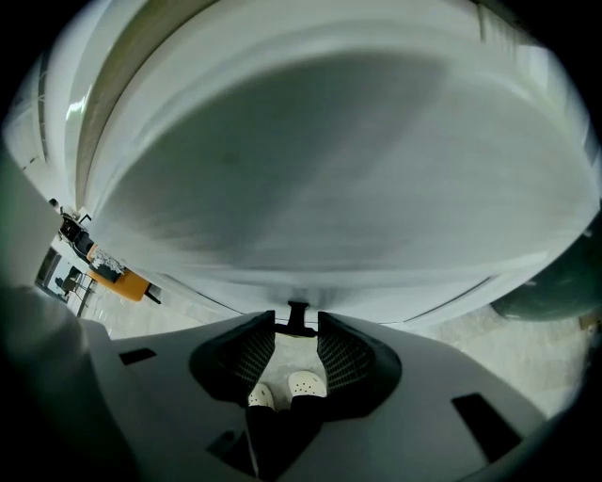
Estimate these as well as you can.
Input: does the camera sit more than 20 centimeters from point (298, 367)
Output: Yes
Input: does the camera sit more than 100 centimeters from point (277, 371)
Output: No
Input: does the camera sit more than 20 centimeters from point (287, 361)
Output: Yes
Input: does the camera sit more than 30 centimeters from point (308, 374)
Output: Yes
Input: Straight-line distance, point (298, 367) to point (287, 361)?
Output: 5.1 centimeters
